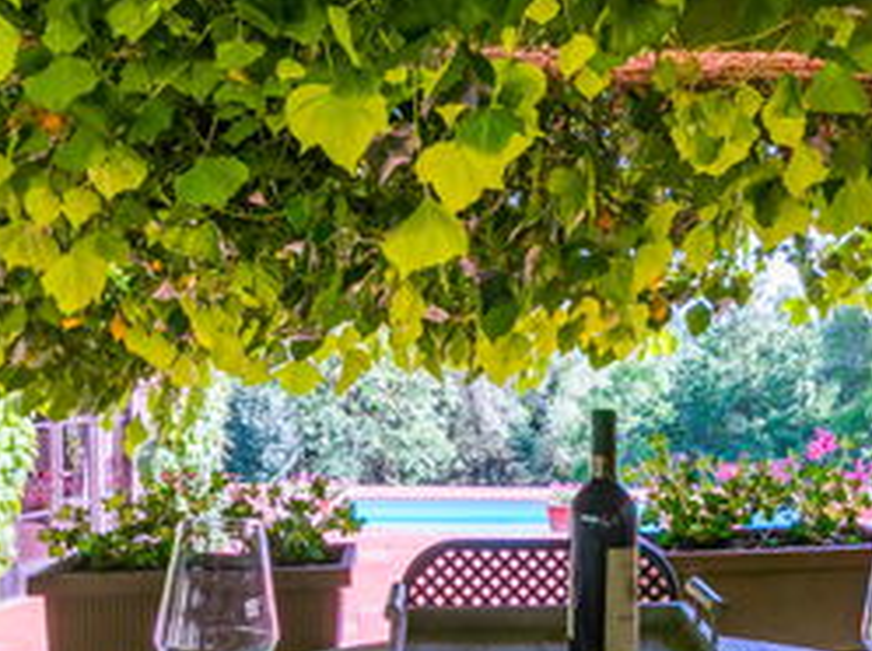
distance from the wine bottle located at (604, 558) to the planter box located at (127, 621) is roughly 129.0cm
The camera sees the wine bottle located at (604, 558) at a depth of 162.2cm.
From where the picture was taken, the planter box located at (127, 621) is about 260.3cm away.
